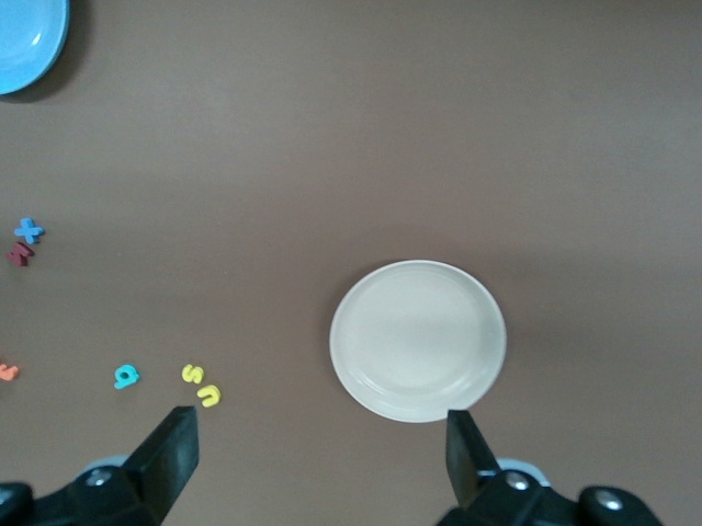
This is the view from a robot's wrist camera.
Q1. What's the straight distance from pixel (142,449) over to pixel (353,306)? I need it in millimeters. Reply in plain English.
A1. Approximately 377 millimeters.

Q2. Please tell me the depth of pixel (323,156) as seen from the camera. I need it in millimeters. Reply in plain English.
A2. 469 millimeters.

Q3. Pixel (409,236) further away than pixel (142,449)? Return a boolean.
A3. True

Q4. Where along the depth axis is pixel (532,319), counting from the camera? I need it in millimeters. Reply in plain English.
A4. Estimated at 492 millimeters.

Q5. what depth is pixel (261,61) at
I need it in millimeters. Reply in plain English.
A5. It's about 453 millimeters away.

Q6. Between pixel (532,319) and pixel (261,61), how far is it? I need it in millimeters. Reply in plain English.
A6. About 418 millimeters.

